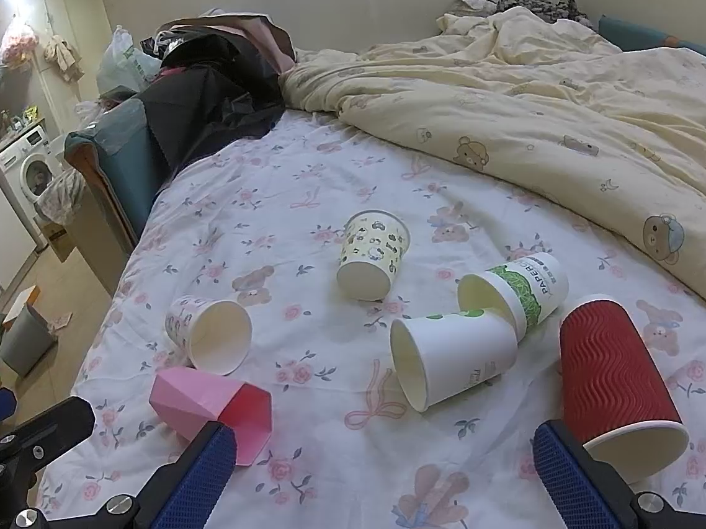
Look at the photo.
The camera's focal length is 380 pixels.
> How long is the cartoon-print cup at (376, 236), measured along its longest visible side?
9.3cm.
> How wide should I open the fingers to get around the cartoon-print cup at (376, 236)?
5.8cm.
> how far between the cartoon-print cup at (376, 236) and the bear-print cup at (211, 332)
17.8cm.
> Is the bear-print cup at (211, 332) nearer to the camera than the cartoon-print cup at (376, 236), or the other way round?
The bear-print cup.
